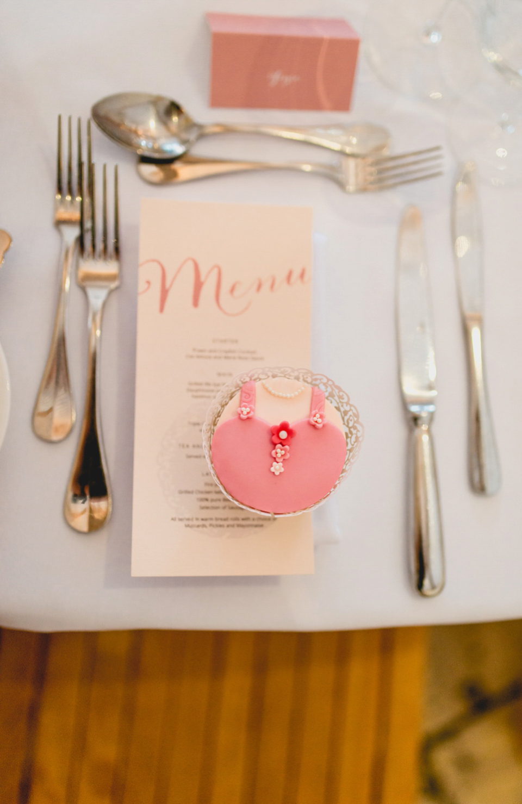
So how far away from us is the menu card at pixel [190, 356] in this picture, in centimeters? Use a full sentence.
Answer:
The menu card at pixel [190, 356] sits 37.2 cm from the camera.
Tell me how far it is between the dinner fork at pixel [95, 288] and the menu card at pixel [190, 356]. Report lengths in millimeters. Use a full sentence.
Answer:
Measured point to point, the dinner fork at pixel [95, 288] and the menu card at pixel [190, 356] are 69 mm apart.
